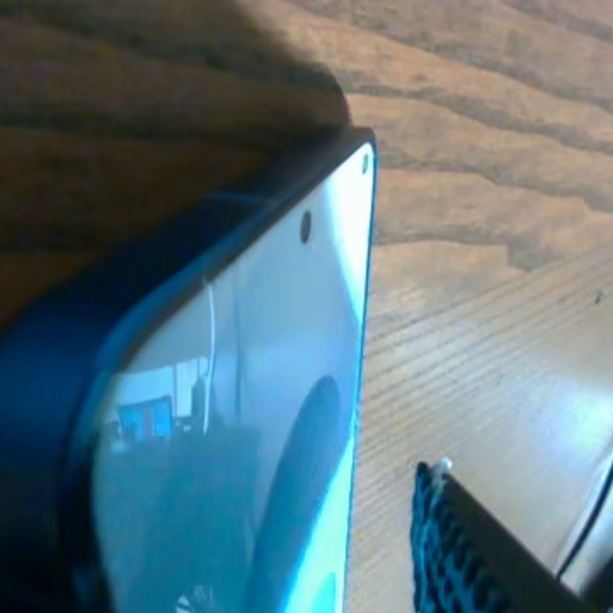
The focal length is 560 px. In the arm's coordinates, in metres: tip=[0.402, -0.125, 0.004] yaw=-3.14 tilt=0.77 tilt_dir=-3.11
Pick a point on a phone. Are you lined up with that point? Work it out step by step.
Phone: at (159, 424)
Where the gripper would land if it went straight down: (310, 502)
Error right in the picture ≈ -0.028 m
Error up in the picture ≈ 0.034 m
Picture right, in the arm's axes = (cos(yaw), sin(yaw)) = (cos(-3.14), sin(-3.14)) = (-1.000, -0.002)
Picture up, in the arm's axes = (-sin(yaw), cos(yaw)) = (0.002, -1.000)
Move = error right * picture right + error up * picture up = -0.028 * (-1.000, -0.002) + 0.034 * (0.002, -1.000) = (0.028, -0.034) m
Target = tip + move = (0.402, -0.125) + (0.028, -0.034) = (0.430, -0.159) m
Length of the move = sqrt(0.028^2 + (-0.034)^2) = 0.044 m
Lined up (within 0.02 m)? 0.044 >= 0.02, so no
